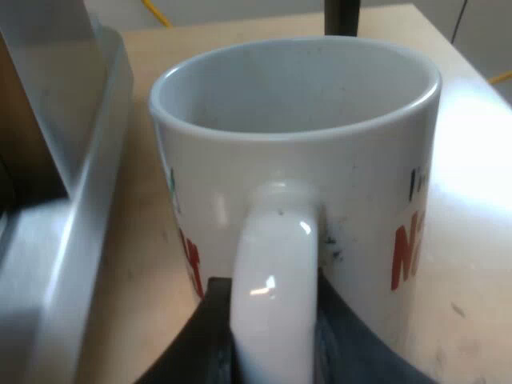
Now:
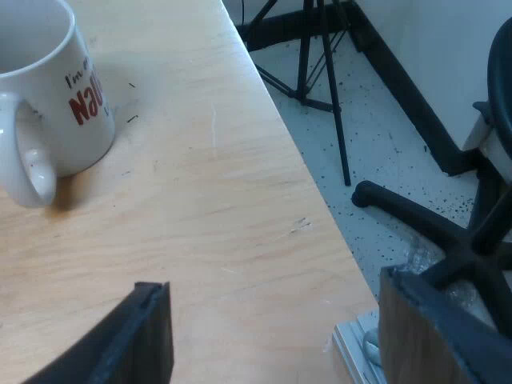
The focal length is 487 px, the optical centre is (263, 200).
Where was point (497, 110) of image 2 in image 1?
out of view
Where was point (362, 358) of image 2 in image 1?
out of view
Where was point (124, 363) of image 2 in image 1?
on the gripper
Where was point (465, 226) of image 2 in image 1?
out of view
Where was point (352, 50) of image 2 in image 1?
out of view
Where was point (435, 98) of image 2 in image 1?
out of view
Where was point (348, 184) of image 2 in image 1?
out of view
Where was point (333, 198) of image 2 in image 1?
out of view
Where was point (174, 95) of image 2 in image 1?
out of view
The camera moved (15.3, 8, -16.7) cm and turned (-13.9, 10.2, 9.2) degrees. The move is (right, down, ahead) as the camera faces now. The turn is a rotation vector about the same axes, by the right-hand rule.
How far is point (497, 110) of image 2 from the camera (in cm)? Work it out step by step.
Match in image 1: out of view, so can't triangulate
Depth by eye ≈ 67.0 cm
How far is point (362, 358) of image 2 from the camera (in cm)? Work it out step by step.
Match in image 1: out of view, so can't triangulate
Depth by eye ≈ 26.2 cm
